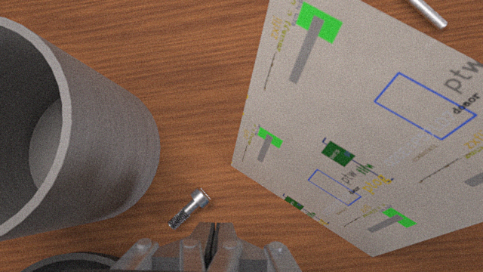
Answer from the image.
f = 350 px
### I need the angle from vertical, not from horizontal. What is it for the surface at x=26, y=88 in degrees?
0

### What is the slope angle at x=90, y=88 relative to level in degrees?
90

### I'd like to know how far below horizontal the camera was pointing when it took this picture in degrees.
80

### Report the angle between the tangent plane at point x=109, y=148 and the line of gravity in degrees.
0

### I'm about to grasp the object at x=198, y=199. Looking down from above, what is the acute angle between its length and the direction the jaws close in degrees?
44

